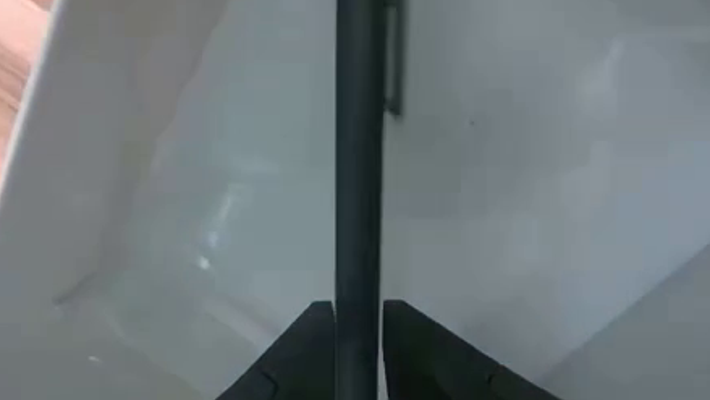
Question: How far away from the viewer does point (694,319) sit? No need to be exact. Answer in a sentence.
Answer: The depth is 5in.

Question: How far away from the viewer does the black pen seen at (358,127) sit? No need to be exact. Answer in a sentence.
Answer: The depth is 4in.

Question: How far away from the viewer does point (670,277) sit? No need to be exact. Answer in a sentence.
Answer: The depth is 5in.

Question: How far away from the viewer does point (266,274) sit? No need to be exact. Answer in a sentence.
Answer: The depth is 6in.

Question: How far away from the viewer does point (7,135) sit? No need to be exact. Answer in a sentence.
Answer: The depth is 6in.

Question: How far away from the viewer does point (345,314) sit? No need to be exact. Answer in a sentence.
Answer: The depth is 4in.

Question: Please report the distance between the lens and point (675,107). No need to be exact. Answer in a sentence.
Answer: The depth is 5in.

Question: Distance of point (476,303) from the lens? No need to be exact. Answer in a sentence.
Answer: That's 6in.

